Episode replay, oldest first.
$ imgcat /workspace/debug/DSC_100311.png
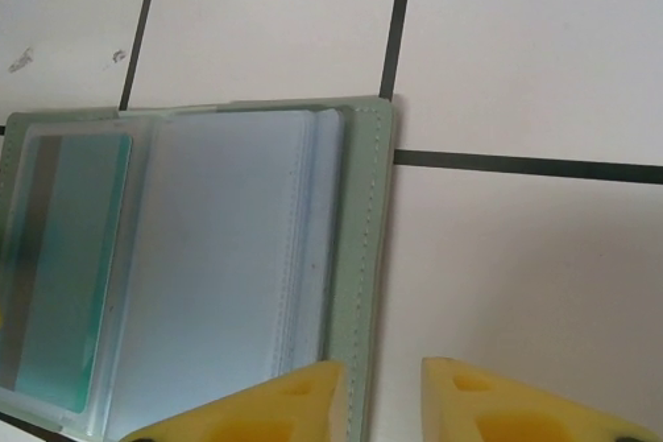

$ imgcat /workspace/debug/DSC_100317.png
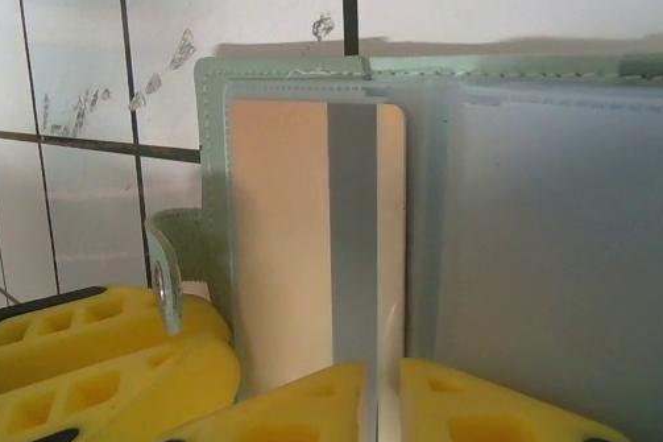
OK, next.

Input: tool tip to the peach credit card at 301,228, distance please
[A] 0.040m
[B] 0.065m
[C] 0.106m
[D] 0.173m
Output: [A]
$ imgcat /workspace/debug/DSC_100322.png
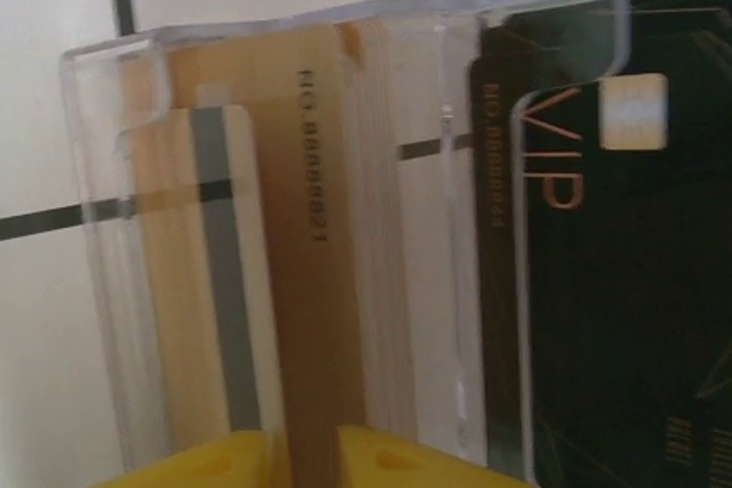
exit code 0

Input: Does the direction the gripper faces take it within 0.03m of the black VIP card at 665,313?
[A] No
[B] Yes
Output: [A]
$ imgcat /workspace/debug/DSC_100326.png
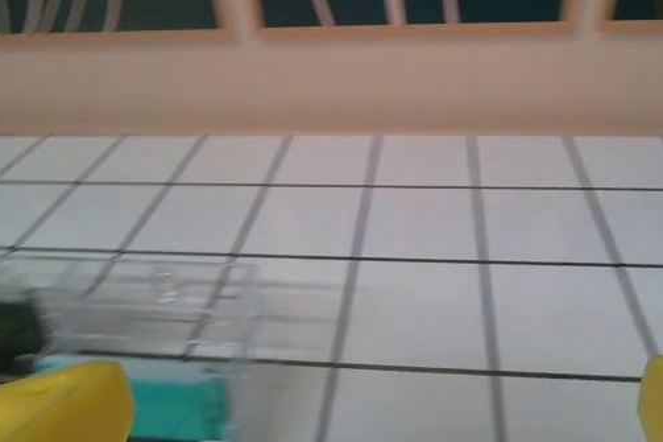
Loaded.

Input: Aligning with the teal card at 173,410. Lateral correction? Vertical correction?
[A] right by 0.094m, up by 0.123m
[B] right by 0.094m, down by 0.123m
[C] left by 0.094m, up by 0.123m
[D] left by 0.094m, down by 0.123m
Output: [D]
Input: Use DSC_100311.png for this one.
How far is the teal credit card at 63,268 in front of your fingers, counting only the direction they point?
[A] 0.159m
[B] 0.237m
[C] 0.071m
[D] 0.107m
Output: [C]
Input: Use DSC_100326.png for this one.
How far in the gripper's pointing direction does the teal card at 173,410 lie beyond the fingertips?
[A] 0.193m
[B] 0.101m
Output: [B]
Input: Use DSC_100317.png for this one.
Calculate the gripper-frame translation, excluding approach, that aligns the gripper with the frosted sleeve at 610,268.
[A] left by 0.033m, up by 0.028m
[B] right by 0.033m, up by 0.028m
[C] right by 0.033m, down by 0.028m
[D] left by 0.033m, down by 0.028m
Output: [B]
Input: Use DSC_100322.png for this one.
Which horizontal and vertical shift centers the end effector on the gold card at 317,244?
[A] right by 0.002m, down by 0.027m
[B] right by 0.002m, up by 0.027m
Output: [B]
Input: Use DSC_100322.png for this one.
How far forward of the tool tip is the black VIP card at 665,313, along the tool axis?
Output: 0.015m
